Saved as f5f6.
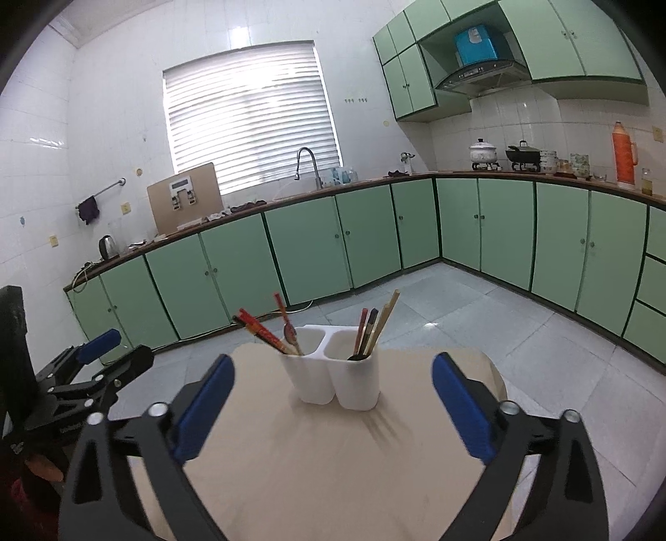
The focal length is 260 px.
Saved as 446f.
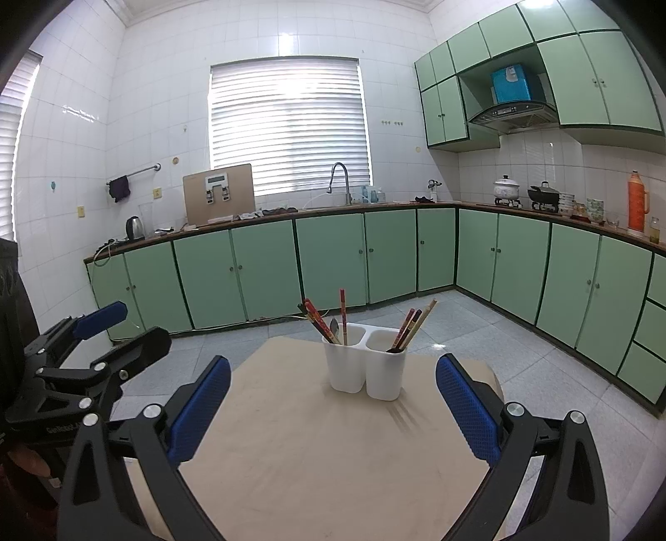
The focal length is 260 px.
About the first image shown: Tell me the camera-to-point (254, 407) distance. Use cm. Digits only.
42.1
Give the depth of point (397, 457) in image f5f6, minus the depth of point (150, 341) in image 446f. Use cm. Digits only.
17.1
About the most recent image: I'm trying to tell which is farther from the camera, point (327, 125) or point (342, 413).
point (327, 125)
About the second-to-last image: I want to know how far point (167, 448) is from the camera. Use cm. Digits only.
5.4
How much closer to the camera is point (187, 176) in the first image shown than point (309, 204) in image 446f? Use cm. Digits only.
70.0
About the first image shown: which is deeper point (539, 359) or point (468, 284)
point (468, 284)
